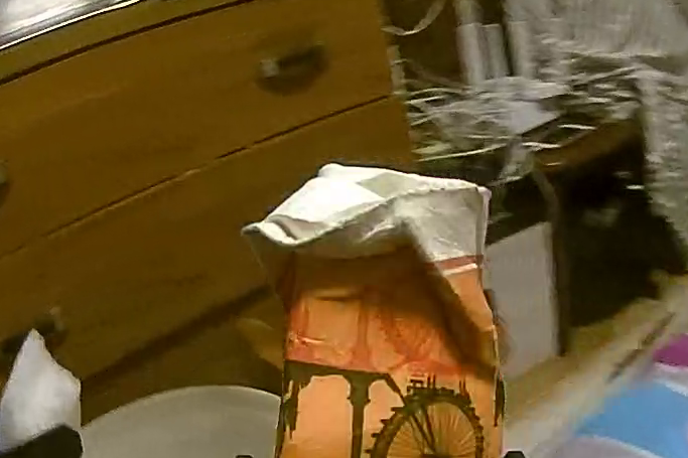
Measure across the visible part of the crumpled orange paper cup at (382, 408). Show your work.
Physical span ≈ 4.3 cm
Edge pixels: (279, 407), (503, 411)
Apparent span = √((503 - 279)² + (411 - 407)²) = 224 px
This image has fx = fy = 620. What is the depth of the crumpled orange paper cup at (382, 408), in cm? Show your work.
Depth = focal length × physical span / apparent span = 620 × 4.3 / 224 = 11.9 cm
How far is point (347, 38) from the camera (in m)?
0.823
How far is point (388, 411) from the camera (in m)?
0.110
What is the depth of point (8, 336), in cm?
64.5
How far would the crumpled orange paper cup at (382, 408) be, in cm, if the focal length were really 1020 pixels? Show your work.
Depth = focal length × physical span / apparent span = 1020 × 4.3 / 224 = 19.6 cm
